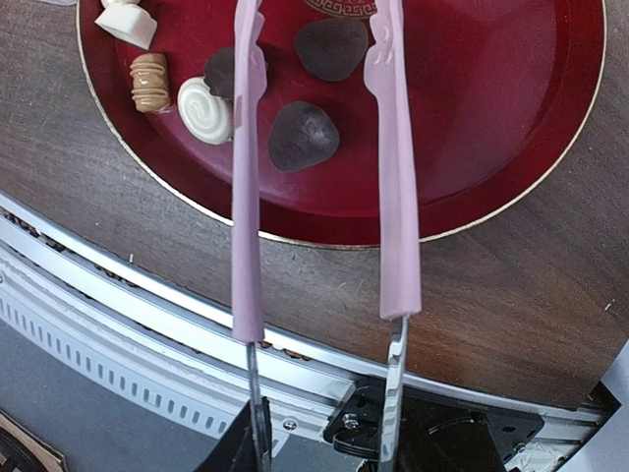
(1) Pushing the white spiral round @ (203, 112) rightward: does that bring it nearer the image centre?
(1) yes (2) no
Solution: (1) yes
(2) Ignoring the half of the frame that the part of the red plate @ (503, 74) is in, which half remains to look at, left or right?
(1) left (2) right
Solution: (1) left
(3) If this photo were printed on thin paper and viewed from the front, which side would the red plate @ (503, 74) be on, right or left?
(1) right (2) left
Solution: (1) right
